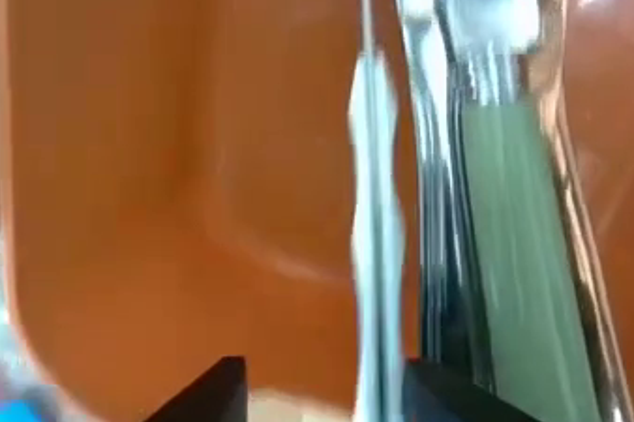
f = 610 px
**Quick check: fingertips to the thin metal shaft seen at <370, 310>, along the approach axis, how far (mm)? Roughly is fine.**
19 mm

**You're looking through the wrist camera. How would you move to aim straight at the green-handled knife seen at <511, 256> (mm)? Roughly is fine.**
32 mm to the right and 23 mm up

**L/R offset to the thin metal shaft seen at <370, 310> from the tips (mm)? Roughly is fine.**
10 mm to the right

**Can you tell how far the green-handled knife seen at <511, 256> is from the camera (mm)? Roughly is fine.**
106 mm

